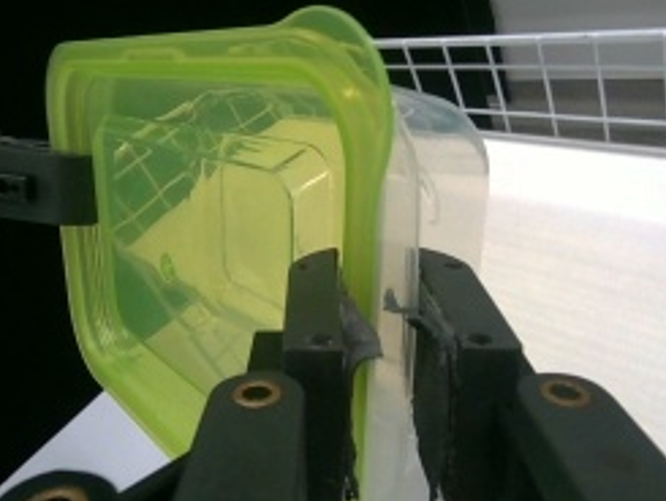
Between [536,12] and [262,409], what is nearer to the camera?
[262,409]

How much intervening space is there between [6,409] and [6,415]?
0.046 ft

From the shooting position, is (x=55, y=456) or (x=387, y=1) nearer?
(x=55, y=456)

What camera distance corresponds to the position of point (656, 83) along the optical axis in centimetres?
166.1

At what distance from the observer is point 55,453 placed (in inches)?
21.73

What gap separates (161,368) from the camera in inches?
8.07

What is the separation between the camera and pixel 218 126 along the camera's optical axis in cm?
16.5

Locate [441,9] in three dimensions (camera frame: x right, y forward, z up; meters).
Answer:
(0.271, 1.492, 0.600)

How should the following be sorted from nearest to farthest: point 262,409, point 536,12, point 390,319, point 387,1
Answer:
point 262,409, point 390,319, point 387,1, point 536,12

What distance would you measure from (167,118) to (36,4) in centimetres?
106.6

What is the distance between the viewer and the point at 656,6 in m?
1.543

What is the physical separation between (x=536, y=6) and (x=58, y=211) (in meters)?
1.845

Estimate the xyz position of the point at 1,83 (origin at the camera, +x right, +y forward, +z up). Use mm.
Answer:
(-590, 1042, 297)

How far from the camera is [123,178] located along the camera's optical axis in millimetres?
190

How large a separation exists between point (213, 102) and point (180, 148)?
2.0 cm

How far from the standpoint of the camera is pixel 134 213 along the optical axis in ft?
0.633

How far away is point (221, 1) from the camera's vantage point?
1290 mm
